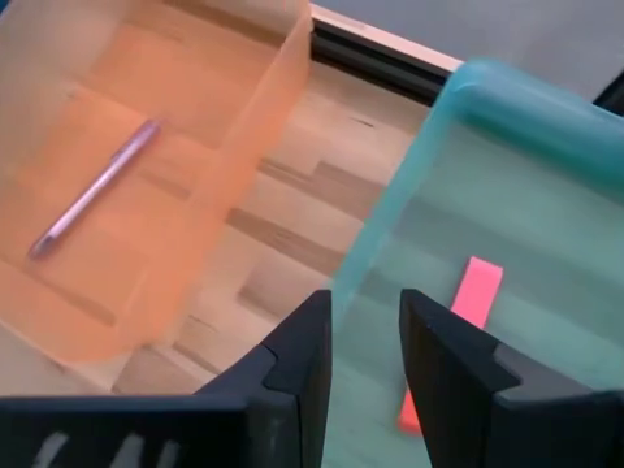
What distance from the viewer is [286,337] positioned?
7.7 cm

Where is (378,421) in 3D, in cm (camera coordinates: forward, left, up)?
(25.6, -4.1, -11.6)

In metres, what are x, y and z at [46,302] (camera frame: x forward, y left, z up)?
(0.304, 0.188, -0.048)

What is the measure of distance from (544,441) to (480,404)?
0.051 feet

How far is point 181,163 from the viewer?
31.5cm

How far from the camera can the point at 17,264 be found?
0.314m

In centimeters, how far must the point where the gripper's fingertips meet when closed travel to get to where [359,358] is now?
17.0

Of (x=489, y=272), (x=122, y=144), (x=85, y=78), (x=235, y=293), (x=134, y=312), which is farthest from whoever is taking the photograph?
(x=85, y=78)

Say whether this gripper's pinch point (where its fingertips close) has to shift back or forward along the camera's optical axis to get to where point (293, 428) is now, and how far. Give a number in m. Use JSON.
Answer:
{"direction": "back", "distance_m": 0.054}

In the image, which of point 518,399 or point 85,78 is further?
point 85,78

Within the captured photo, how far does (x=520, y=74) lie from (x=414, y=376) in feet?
0.673

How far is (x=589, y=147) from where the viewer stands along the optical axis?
9.65 inches

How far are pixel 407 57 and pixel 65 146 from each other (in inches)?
10.45

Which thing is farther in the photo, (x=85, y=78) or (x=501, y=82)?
(x=85, y=78)

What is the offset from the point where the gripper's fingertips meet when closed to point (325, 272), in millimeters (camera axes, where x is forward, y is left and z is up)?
(174, 6, -7)

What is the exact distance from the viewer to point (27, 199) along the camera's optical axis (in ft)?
1.068

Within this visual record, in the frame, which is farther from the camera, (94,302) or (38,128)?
(38,128)

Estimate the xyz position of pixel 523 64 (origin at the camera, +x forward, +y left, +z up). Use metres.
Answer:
(0.296, -0.153, 0.123)

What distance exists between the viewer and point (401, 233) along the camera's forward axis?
0.921 feet

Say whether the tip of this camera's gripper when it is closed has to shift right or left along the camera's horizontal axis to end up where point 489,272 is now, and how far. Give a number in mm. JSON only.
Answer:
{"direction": "right", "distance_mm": 96}

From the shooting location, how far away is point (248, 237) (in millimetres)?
295

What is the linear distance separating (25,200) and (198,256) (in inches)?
5.99

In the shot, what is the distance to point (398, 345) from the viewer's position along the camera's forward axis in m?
0.265

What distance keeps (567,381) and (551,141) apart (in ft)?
0.792

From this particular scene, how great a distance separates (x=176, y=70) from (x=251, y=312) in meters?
0.199

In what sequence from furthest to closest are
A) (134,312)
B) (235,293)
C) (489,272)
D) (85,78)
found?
(85,78)
(235,293)
(489,272)
(134,312)

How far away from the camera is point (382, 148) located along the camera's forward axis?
296 mm
